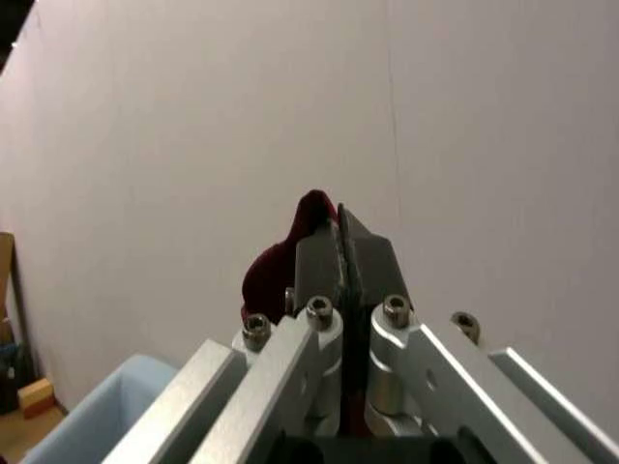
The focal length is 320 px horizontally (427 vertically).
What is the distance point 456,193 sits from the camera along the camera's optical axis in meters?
0.543

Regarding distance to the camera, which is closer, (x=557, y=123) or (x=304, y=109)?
(x=557, y=123)

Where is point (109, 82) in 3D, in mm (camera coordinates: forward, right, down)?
(1273, -804, -462)

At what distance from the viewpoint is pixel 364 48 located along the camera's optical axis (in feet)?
2.004

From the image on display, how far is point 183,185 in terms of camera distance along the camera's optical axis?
104.1 cm

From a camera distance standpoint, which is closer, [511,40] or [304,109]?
[511,40]

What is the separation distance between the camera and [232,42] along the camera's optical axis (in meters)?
0.826

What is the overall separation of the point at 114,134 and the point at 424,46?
1.256 m

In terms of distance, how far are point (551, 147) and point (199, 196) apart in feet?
2.884

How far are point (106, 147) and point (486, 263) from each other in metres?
1.472

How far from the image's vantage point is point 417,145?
0.572 metres

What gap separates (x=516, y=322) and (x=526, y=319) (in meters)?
0.015

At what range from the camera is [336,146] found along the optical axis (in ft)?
2.219

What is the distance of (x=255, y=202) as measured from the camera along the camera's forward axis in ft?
2.773

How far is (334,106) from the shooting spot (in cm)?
66.7

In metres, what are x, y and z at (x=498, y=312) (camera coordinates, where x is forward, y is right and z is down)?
(0.536, 0.329, 0.102)

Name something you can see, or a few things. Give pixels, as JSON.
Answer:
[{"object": "red garment", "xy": [276, 271]}]
